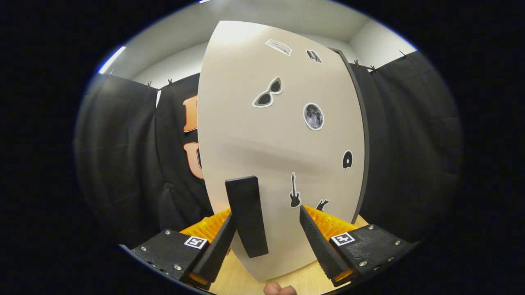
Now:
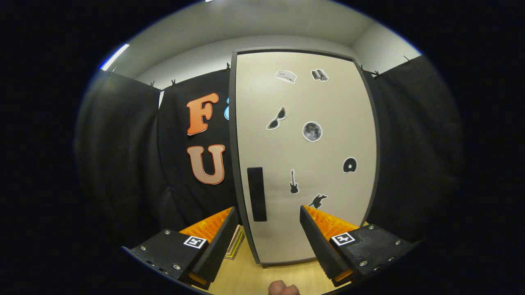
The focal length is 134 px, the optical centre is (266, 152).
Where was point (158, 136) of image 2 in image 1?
[155, 134]
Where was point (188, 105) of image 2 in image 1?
[184, 102]
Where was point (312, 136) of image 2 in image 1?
[314, 123]
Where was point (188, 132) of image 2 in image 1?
[185, 130]
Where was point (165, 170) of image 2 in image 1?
[163, 168]
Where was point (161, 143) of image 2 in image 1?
[158, 140]
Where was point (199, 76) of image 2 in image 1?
[195, 71]
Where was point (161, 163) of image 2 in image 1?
[159, 161]
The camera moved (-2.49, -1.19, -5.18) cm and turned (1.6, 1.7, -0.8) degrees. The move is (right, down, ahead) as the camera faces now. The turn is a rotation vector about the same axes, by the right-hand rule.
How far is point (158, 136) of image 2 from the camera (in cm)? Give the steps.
In image 1: (155, 134)
Lens distortion: too large to triangulate
Depth by eye ≈ 81.5 cm
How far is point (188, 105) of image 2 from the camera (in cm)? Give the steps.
In image 1: (184, 102)
Lens distortion: too large to triangulate
Depth by eye ≈ 83.9 cm
